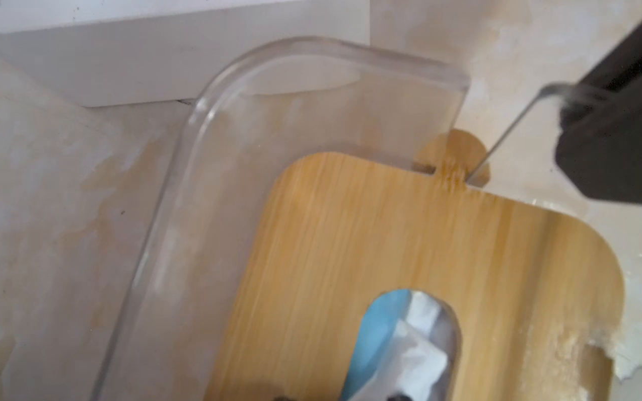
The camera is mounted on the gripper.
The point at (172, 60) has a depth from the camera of 17 centimeters.
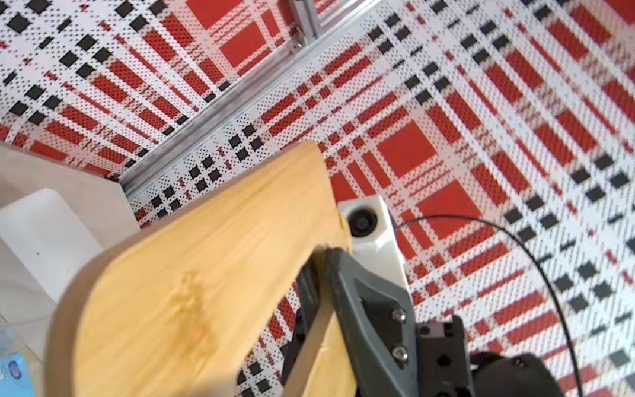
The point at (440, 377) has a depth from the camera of 23 centimeters.
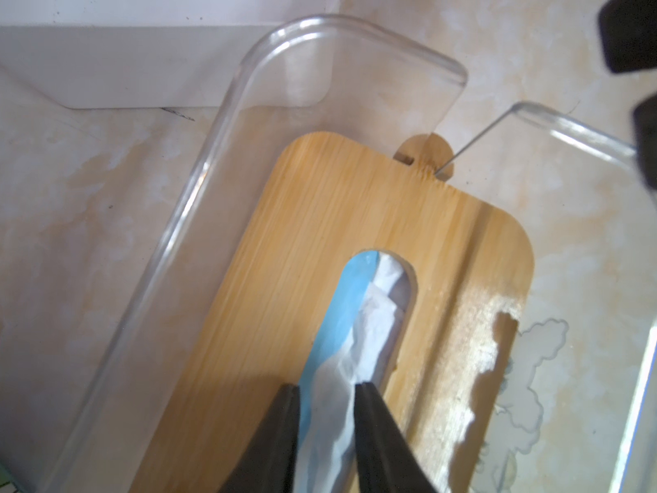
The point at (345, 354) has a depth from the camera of 10 centimeters.
